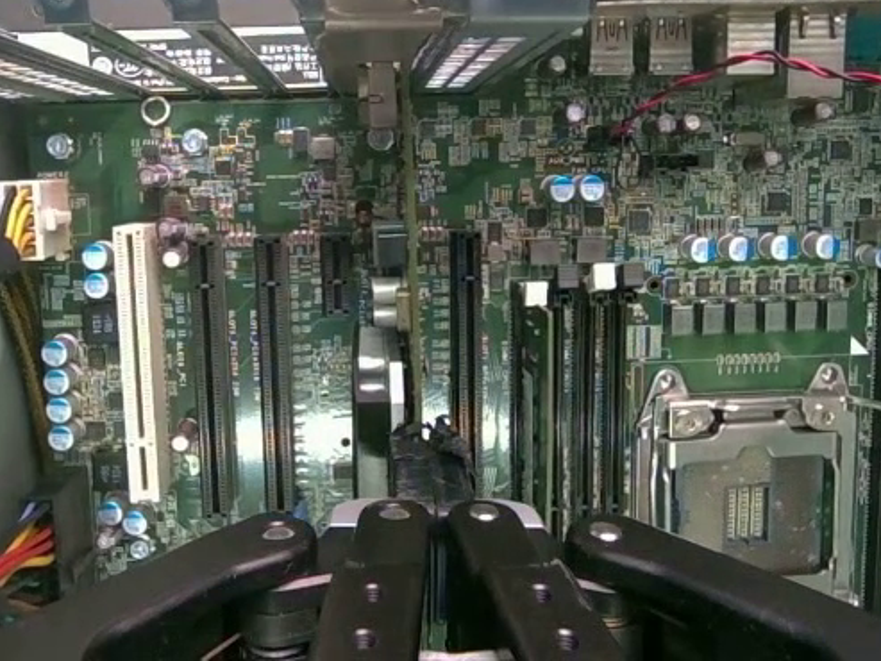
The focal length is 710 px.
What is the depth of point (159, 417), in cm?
22.0
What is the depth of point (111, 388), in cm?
22.6
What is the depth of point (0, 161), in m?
0.21
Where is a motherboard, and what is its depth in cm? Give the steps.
Position in the image: (637, 313)
Edges: (43, 291), (875, 319)
Span in the image = sqrt((875 - 43)**2 + (319 - 291)**2) = 832 px
True span ~ 27.4 cm
Distance = focal length * true span / span in the image = 710 * 27.4 / 832 = 23.4 cm
